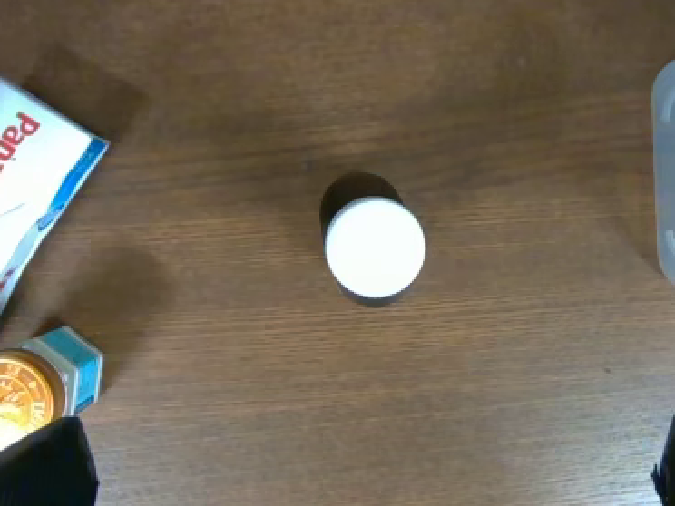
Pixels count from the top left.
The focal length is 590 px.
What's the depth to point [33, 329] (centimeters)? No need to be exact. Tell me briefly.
The distance between the lens and point [33, 329] is 29 centimeters.
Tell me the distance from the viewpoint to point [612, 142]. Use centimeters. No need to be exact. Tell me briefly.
The z-distance from the camera to point [612, 142] is 28 centimeters.
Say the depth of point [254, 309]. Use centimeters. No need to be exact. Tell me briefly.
Point [254, 309] is at a depth of 29 centimeters.
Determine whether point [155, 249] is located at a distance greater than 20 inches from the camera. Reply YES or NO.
NO.
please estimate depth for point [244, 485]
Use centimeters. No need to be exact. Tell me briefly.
The depth of point [244, 485] is 29 centimeters.
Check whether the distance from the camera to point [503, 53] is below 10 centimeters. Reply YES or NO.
NO.
